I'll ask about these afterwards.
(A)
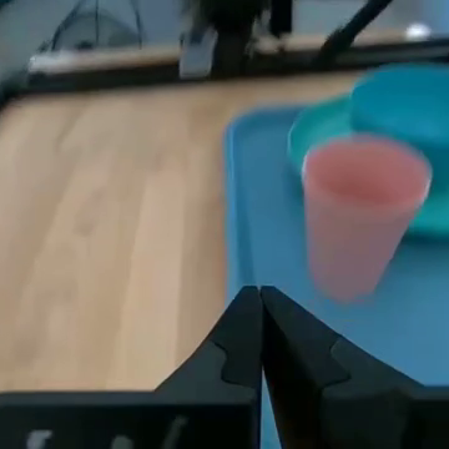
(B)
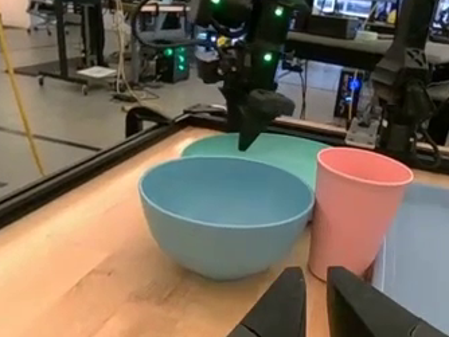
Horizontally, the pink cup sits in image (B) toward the right.
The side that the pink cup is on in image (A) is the right.
